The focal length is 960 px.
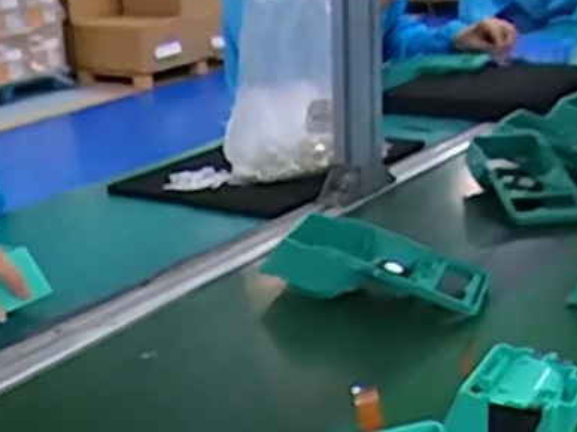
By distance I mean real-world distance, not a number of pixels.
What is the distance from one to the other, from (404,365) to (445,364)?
34 mm

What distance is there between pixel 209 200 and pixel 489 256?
32.7 centimetres

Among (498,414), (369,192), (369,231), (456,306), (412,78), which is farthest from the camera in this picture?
(412,78)

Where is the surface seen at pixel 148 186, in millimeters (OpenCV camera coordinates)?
(-170, -35, 1156)

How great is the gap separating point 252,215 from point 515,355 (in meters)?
0.48

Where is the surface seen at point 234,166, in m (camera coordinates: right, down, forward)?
(-0.066, -0.062, 1.181)

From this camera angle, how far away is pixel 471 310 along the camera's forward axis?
0.80m

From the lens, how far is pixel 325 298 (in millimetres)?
845

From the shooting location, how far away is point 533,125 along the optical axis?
47.25 inches

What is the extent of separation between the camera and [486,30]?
1.81 metres

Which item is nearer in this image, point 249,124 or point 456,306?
point 456,306

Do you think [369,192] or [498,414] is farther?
[369,192]

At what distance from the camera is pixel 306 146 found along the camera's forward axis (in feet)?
3.85

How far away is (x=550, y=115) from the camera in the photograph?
1246 mm

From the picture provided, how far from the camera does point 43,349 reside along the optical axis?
0.75 metres

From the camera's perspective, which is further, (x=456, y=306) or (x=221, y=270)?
(x=221, y=270)

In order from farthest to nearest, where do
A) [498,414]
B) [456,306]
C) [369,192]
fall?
1. [369,192]
2. [456,306]
3. [498,414]

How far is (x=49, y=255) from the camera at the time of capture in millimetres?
1022

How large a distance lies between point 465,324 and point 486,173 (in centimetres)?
35.3

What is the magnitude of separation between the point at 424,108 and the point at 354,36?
0.51 metres

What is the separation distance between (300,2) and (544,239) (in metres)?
0.40

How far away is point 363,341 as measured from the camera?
2.747 feet

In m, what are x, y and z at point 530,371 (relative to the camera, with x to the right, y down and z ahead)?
(0.156, 0.101, 0.631)
